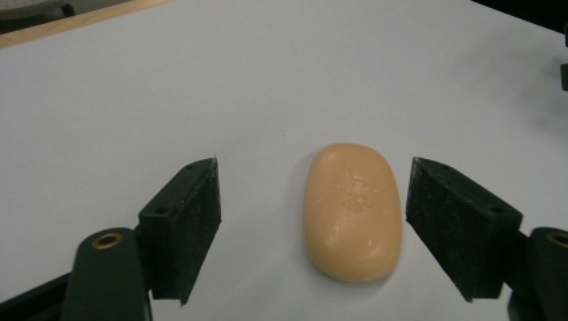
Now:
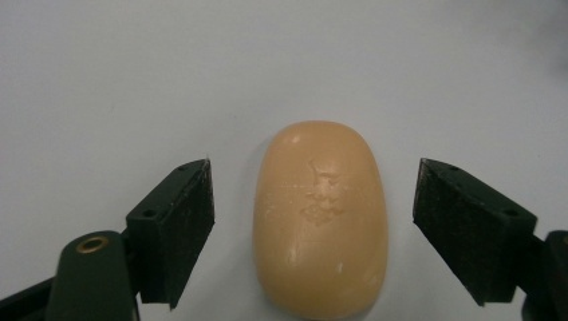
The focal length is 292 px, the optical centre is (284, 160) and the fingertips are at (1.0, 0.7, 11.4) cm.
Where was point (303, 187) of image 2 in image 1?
[343, 187]
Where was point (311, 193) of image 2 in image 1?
[349, 191]
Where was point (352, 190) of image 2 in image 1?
[379, 193]
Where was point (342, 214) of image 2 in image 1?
[371, 208]
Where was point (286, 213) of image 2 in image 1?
[331, 203]
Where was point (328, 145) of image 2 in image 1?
[361, 160]
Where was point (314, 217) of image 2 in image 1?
[351, 207]
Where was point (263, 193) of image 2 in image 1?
[313, 189]
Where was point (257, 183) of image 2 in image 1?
[307, 183]
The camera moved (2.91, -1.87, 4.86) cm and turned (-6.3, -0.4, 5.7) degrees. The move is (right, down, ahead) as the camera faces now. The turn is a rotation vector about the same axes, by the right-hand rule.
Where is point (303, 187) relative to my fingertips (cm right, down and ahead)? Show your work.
Match in image 1: (343, 187)
Lens distortion: small
With the camera's turn undone = (343, 187) rotated by (6.3, 0.4, -5.7) degrees = (346, 149)
Shift in x = 346 - 303 = 43 px
Pixels from centre = 346 - 284 = 62 px
Depth = (focal length × move right - pixels from centre × move ahead) / shift = (292 × 2.91 - 62 × 4.86) / 43 = (849.72 - 301.32) / 43 = 548.4 / 43 = 12.8 cm
Right of the camera = (x - centre x) × depth / focal length = (303 - 284) × 12.8 / 292 = 0.8 cm
Down from the camera = (y - centre y) × depth / focal length = (187 - 160) × 12.8 / 292 = 1.2 cm
Offset = (right, down, depth) - fingertips = (0.8, 1.2, 12.8) - (1.0, 0.7, 11.4) = (-0.2, 0.5, 1.4) cm
Between the fingers? maybe
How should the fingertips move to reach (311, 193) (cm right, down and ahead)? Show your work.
Match in image 1: (349, 191)
Lens distortion: small
With the camera's turn undone = (349, 191) rotated by (6.3, 0.4, -5.7) degrees = (352, 152)
Shift in x = 352 - 311 = 41 px
Pixels from centre = 352 - 284 = 68 px
Depth = (focal length × move right - pixels from centre × move ahead) / shift = (292 × 2.91 - 68 × 4.86) / 41 = (849.72 - 330.48) / 41 = 519.24 / 41 = 12.7 cm
Right of the camera = (x - centre x) × depth / focal length = (311 - 284) × 12.7 / 292 = 1.2 cm
Down from the camera = (y - centre y) × depth / focal length = (193 - 160) × 12.7 / 292 = 1.4 cm
Offset = (right, down, depth) - fingertips = (1.2, 1.4, 12.7) - (1.0, 0.7, 11.4) = (0.2, 0.7, 1.3) cm
Between the fingers? maybe
